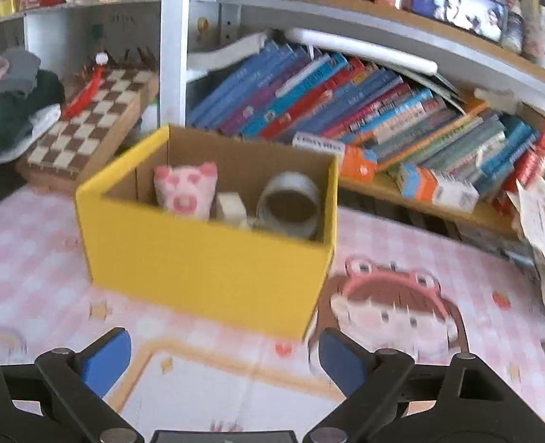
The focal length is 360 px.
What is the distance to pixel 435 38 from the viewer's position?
1.706ft

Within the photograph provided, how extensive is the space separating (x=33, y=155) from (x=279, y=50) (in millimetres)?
453

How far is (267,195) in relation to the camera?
456 mm

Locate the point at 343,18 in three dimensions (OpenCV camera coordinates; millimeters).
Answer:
(135, -355, 550)

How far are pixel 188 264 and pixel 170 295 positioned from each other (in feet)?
0.166

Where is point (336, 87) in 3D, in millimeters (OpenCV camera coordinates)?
(114, -229, 579)

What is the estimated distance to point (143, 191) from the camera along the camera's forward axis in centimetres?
43.8

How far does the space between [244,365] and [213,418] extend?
2.46 inches

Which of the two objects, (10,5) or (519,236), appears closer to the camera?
(519,236)

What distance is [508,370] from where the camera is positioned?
340 millimetres

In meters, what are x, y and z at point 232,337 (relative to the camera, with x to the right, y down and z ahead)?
(-0.038, 0.113, 0.335)

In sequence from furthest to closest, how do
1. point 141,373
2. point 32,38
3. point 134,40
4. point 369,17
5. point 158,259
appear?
1. point 134,40
2. point 32,38
3. point 369,17
4. point 158,259
5. point 141,373

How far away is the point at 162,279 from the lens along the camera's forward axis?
328 mm

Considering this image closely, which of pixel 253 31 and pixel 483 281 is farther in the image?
pixel 253 31

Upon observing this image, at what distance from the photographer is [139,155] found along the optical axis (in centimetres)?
40.2

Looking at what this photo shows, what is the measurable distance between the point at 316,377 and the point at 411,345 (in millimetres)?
122

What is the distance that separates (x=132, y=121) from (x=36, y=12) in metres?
0.400

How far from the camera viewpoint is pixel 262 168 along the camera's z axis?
18.75 inches

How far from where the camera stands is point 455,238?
24.16 inches

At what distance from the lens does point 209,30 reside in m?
0.681

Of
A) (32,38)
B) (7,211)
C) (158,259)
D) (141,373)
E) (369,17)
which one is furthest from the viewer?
(32,38)

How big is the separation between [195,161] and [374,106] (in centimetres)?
31.6

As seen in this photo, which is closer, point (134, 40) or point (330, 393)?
point (330, 393)
